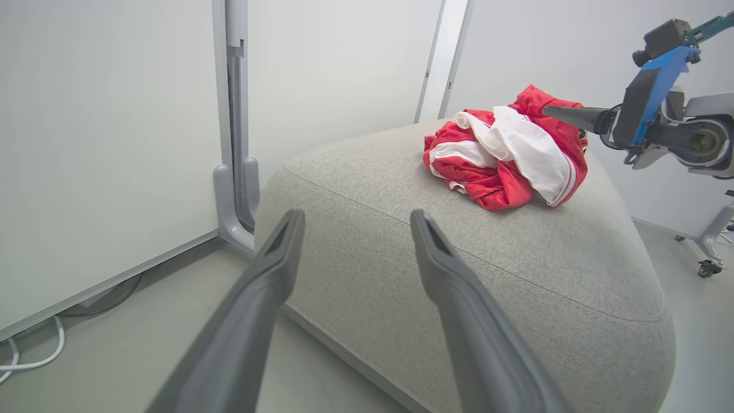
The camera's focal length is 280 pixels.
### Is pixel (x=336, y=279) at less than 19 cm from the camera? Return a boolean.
False

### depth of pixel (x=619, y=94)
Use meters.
About 0.999 m

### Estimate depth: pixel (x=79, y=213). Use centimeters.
About 43.2 cm

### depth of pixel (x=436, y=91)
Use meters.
About 1.445 m

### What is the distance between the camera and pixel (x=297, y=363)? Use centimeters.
About 50.4 cm

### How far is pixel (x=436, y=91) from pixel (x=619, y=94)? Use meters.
About 0.751 m

